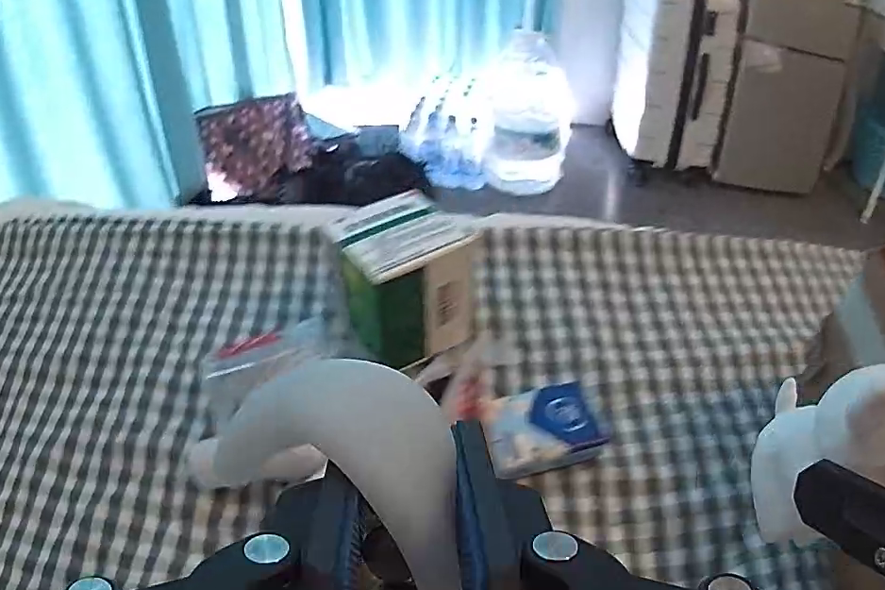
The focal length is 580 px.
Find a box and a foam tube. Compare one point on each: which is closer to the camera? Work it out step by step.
Box: at (408, 254), depth ≈ 34.8 cm
Foam tube: at (408, 497), depth ≈ 9.8 cm
Comparison: 9.8 < 34.8
Answer: foam tube
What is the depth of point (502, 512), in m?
0.087
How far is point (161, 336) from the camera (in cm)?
42.6
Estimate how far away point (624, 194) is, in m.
1.582
